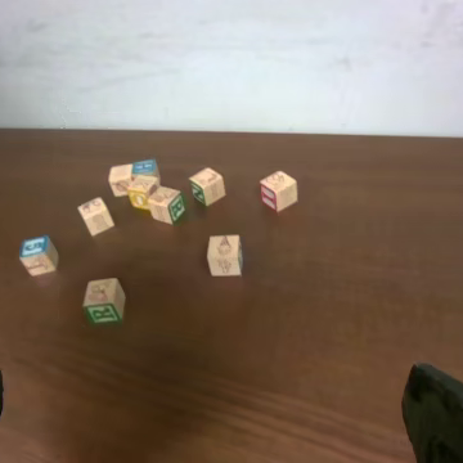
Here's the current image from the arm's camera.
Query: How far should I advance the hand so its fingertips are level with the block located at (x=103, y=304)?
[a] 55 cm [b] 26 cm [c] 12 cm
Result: b
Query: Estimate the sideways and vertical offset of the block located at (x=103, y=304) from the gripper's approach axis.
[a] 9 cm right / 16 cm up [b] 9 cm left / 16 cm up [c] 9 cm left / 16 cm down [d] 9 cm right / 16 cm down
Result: c
